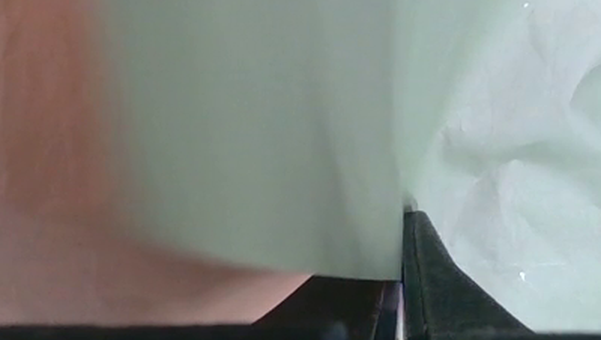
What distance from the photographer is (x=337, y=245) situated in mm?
149

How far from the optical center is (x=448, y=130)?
0.15m

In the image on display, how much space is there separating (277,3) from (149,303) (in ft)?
0.20

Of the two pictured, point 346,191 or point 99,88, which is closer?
point 99,88

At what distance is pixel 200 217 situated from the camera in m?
0.13

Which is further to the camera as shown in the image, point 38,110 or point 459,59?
point 459,59

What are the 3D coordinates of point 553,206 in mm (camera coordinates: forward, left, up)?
(182, -74, -11)

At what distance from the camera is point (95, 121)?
4.33 inches

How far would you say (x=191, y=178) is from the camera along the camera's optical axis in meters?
0.12

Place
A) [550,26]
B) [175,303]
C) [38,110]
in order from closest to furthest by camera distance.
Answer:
[38,110], [175,303], [550,26]

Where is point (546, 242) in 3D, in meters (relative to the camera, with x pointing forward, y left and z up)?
(0.187, -0.074, -0.022)

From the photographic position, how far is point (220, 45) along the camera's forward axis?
11.6 cm

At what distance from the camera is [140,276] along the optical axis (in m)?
0.12

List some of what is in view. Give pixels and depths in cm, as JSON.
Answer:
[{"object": "green sheet", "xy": [356, 26], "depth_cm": 12.8}]

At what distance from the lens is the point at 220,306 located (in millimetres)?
138

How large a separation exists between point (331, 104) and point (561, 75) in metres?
0.07
